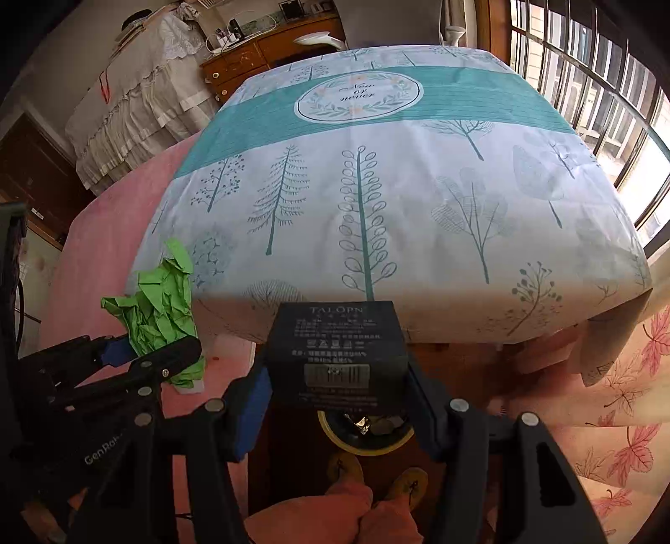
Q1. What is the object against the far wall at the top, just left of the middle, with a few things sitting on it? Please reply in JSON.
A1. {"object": "wooden cabinet with drawers"}

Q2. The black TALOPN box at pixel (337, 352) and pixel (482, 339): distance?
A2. 22.0 centimetres.

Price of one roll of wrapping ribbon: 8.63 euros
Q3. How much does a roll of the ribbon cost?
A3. 8.63 euros

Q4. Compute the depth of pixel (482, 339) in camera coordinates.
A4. 24.8 centimetres.

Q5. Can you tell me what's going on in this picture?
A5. Black gripper arms hold a dark box and a crumpled piece of green paper in front of a table covered with a tree-patterned cloth, with someone's legs visible below.

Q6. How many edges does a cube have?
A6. A cube has 12 edges.

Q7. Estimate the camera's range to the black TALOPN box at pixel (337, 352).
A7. 10.3 centimetres.

